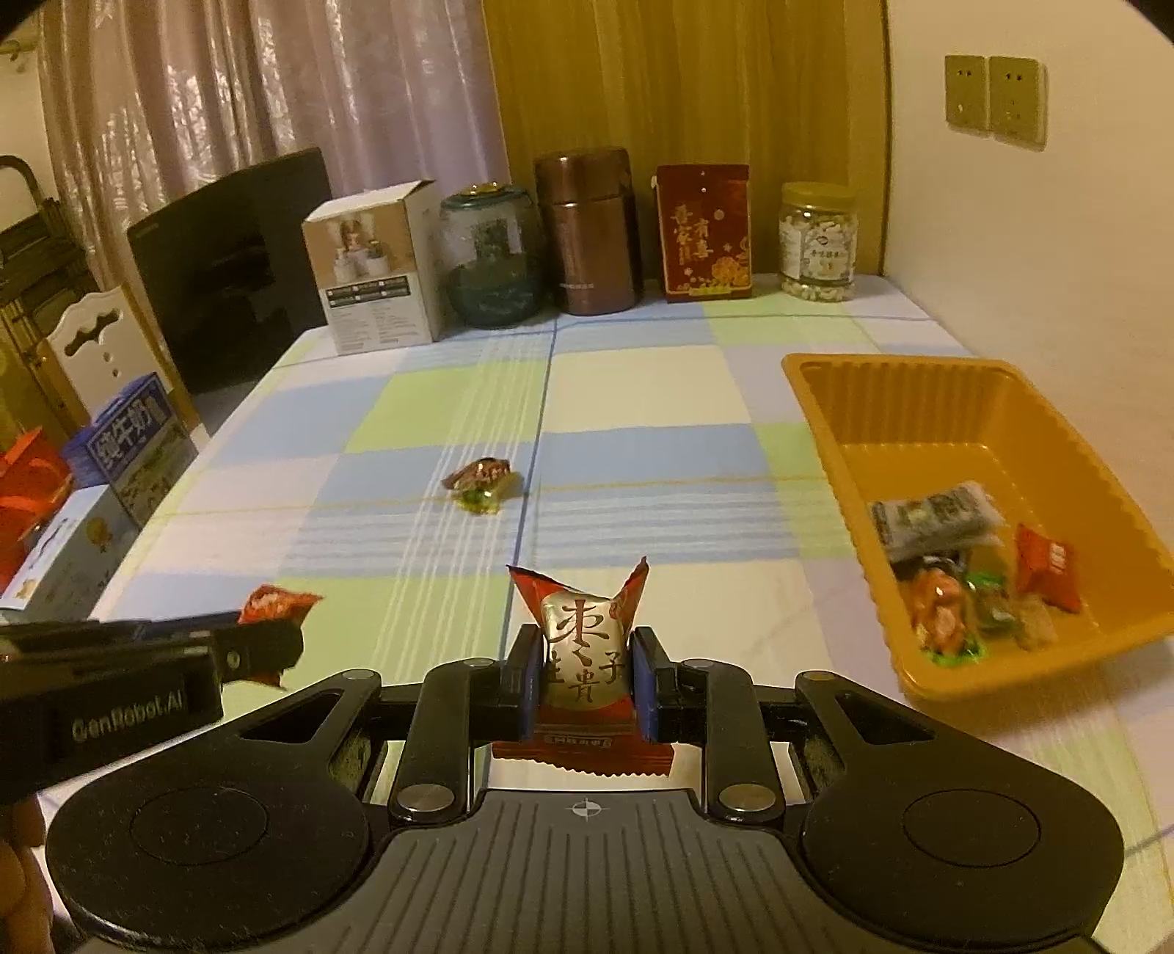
Looking at the picture, what's the actual width of the small candy located at (483, 481)?
Roughly 5 cm.

Which is closer to where the photo was taken from, the white carton box located at (373, 243) or the small candy located at (483, 481)?
The small candy.

Is it the orange tray located at (894, 425) or the brown metal cylinder located at (585, 187) that's farther from the camera?
The brown metal cylinder.

